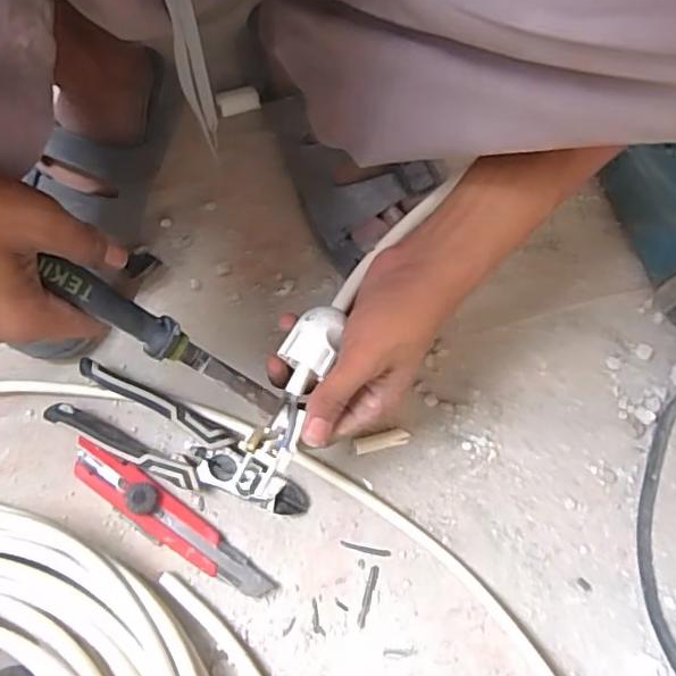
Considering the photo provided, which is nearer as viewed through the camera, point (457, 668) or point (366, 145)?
point (366, 145)

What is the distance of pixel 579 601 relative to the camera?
465 millimetres

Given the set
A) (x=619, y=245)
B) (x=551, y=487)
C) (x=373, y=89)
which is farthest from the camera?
(x=619, y=245)

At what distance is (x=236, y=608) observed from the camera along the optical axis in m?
0.430

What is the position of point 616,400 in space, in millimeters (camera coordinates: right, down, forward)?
(206, 47, 510)

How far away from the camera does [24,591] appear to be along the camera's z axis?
14.89 inches

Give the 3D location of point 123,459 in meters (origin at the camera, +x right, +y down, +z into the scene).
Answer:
(-0.157, 0.088, 0.439)

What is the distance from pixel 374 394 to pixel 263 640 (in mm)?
190

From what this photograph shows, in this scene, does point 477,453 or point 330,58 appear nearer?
point 330,58

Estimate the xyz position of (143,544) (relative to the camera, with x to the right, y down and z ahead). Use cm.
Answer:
(-13.9, 14.6, 43.1)

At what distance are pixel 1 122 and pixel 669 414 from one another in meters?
0.491

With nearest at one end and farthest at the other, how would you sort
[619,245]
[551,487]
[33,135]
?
[33,135] → [551,487] → [619,245]

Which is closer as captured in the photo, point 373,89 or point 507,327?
point 373,89

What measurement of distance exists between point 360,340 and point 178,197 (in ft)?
0.815

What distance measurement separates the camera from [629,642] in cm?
46.1

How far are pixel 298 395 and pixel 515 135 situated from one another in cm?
18.3

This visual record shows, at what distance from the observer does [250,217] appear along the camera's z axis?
1.704 feet

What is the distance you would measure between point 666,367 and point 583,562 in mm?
165

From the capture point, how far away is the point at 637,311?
53.7 cm

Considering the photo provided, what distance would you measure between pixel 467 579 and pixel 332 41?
0.368m

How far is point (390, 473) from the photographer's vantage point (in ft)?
1.547

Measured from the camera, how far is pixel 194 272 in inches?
19.54

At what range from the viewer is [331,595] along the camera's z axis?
17.31 inches
